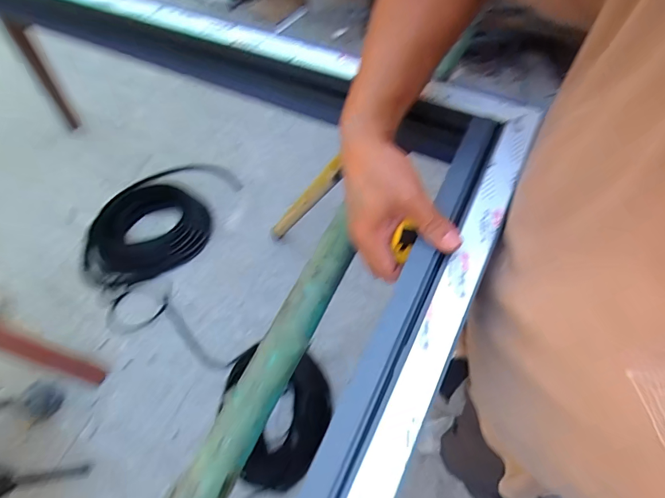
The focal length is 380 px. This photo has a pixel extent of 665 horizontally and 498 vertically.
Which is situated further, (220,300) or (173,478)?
(220,300)

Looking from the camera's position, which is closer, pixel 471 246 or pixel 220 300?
pixel 471 246

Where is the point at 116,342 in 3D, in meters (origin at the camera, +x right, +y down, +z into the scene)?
(-0.887, 0.383, 1.572)

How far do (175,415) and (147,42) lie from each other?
4.301 ft

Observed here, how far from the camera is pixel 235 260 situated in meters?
1.69

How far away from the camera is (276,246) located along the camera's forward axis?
67.04 inches

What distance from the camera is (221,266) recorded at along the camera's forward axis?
5.571ft

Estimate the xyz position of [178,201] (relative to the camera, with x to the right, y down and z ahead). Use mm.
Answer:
(-714, -219, 1774)

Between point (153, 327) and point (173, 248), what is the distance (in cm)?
34.8

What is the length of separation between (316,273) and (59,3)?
674mm

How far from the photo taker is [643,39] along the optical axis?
0.23 meters

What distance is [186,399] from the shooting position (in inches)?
57.89

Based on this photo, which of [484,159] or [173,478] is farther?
[173,478]

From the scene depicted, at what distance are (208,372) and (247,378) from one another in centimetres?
119.7

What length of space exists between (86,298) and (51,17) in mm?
1286

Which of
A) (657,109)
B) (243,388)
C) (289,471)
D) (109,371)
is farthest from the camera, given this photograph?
(109,371)

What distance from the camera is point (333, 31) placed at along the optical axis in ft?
7.97

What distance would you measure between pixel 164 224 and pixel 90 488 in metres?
1.03

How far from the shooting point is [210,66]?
573mm

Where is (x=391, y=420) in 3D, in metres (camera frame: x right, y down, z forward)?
(0.224, 0.649, 1.446)

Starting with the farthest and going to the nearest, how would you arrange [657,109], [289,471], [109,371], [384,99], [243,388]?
[109,371]
[289,471]
[243,388]
[384,99]
[657,109]

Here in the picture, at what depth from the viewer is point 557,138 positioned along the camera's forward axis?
0.964 feet

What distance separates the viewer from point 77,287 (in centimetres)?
176.7
